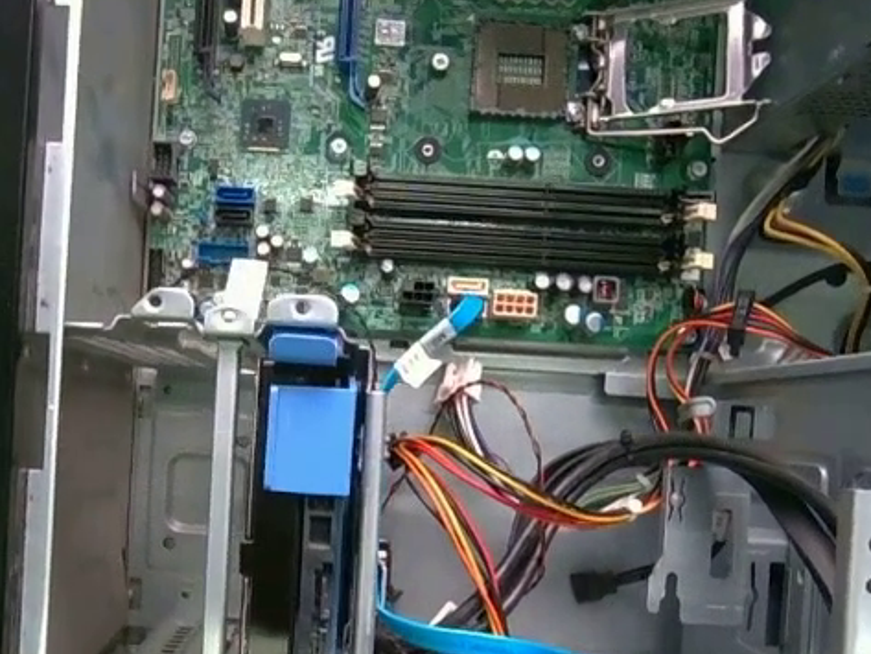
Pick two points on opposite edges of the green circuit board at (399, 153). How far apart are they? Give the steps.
Physical span ≈ 24.0 cm
Opposite edges: (164, 144), (710, 165)
Span in the image = √((710 - 164)² + (165 - 144)²) = 546 px
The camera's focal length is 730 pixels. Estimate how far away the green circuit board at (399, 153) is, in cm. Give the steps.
Depth = focal length · physical span / span in the image = 730 · 24.0 / 546 = 32.1 cm
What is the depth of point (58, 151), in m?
0.17
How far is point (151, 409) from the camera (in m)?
0.34
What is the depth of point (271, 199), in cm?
31.8
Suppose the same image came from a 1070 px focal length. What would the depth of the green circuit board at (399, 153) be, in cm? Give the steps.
Depth = focal length · physical span / span in the image = 1070 · 24.0 / 546 = 47.0 cm
